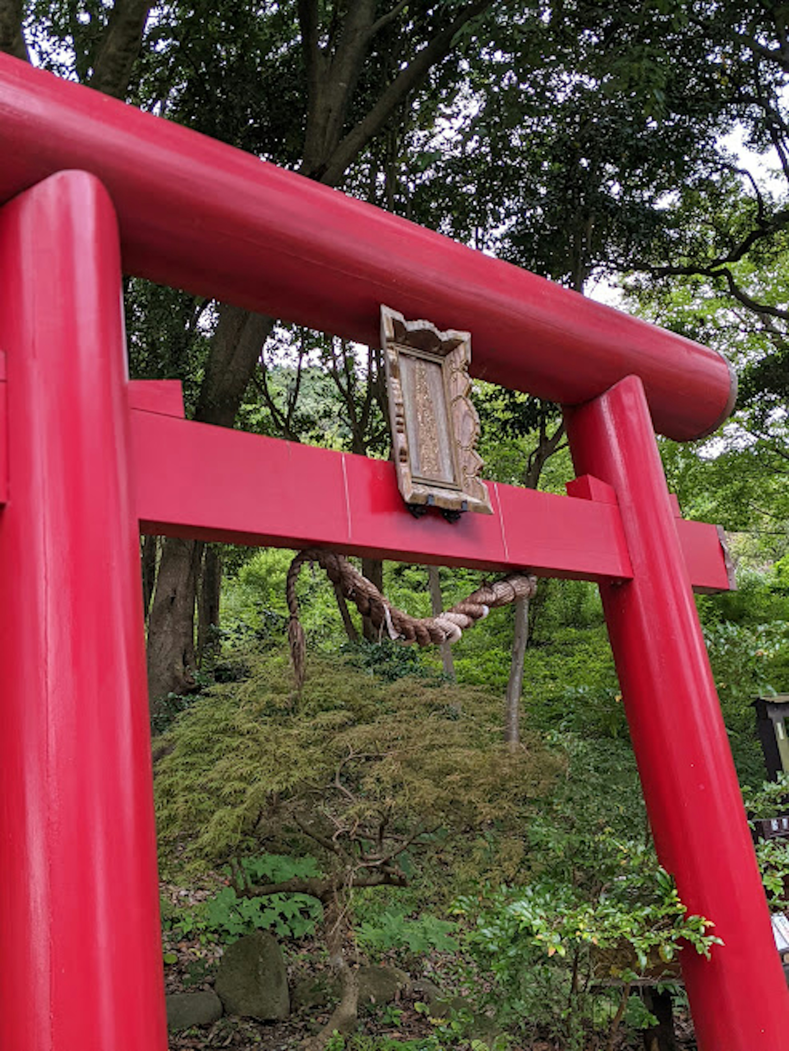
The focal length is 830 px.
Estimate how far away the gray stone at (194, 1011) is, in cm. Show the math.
Edges: (166, 1011), (223, 1011)
True span: about 32.6 cm
Span in the image = 223 - 166 = 57 px
Distance from the camera = focal length * true span / span in the image = 830 * 32.6 / 57 = 474.7 cm
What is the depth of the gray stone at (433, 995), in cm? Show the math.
Edges: (415, 979), (446, 1015)
True span: about 29.7 cm
Span in the image = sqrt((446 - 415)^2 + (1015 - 979)^2) = 48 px
Distance from the camera = focal length * true span / span in the image = 830 * 29.7 / 48 = 513.6 cm
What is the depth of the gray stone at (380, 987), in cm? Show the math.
Edges: (358, 984), (410, 984)
True span: about 32.3 cm
Span in the image = 410 - 358 = 52 px
Distance from the camera = focal length * true span / span in the image = 830 * 32.3 / 52 = 515.6 cm
